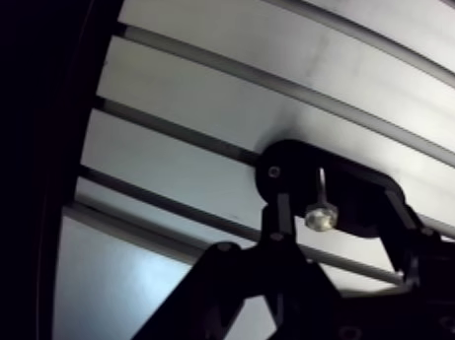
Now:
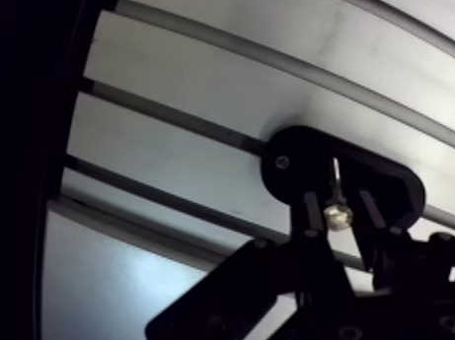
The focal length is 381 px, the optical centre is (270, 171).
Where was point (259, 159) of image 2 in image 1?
[253, 169]
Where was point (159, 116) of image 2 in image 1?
[164, 131]
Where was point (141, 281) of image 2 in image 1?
[148, 280]
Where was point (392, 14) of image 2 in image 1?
[373, 37]
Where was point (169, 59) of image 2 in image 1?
[173, 80]
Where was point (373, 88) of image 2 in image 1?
[356, 105]
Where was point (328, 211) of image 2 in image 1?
[313, 214]
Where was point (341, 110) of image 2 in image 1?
[327, 125]
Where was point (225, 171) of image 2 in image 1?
[224, 181]
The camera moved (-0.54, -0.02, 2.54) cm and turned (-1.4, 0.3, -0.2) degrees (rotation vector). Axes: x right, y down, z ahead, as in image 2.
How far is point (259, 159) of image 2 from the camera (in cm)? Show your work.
Same point in image 1: (253, 169)
Lens distortion: small
Corrected for the turn = (253, 169) rotated by (1.4, -0.3, 0.2) degrees = (251, 160)
Parallax in x = 251 - 259 = -8 px, too small to triangulate
Estimated depth ~ 21.5 cm
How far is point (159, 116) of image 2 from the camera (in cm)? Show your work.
Same point in image 1: (164, 131)
Lens distortion: small
Corrected for the turn = (164, 131) rotated by (1.4, -0.3, 0.2) degrees = (162, 121)
Parallax in y = 121 - 116 = 5 px, too small to triangulate
Estimated depth ~ 21.0 cm
